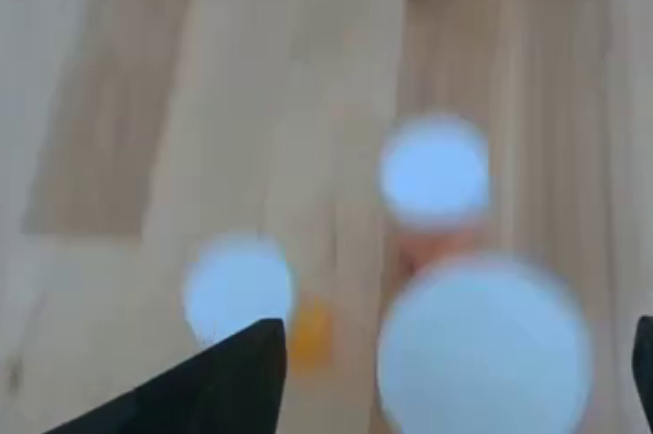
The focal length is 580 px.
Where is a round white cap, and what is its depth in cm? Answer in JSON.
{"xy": [239, 283], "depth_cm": 13.5}
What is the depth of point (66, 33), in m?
0.236
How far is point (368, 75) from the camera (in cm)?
22.1
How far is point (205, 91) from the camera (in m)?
0.223
